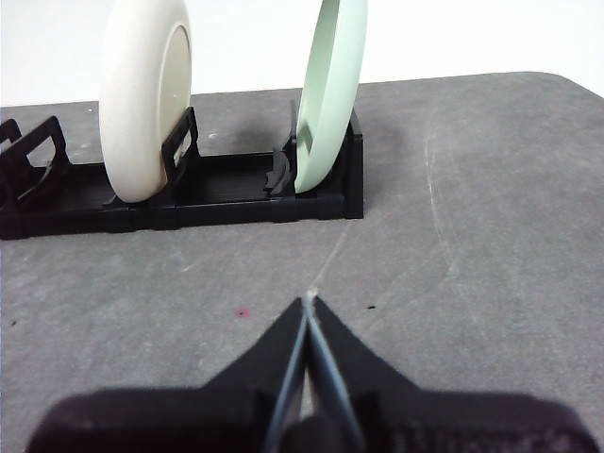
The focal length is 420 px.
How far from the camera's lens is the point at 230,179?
1.501 feet

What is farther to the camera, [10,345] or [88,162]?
[88,162]

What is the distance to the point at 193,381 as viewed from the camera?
0.254 m

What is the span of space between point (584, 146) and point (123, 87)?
47.5 cm

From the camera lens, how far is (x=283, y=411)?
0.272 feet

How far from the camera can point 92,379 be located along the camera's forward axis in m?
0.259

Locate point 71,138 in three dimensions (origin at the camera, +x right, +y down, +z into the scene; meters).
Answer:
(-0.332, -0.121, 0.596)

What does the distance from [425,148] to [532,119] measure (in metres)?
0.167

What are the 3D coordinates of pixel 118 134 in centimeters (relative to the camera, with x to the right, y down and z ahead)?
(-13.7, -6.5, 30.7)

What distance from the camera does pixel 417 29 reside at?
0.674 m

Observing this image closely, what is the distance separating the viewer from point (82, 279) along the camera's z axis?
1.108 feet

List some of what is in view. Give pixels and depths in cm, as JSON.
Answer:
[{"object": "beige plate", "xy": [146, 93], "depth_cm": 30.6}, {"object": "rack", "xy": [189, 203], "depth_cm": 38.9}, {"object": "green plate", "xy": [331, 93], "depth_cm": 29.2}]

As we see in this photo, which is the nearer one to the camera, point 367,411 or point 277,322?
point 367,411

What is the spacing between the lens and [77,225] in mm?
387

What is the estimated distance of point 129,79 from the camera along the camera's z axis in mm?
292

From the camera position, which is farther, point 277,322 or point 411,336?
point 411,336

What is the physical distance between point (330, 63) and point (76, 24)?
557mm

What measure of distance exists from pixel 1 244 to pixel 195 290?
0.678 ft
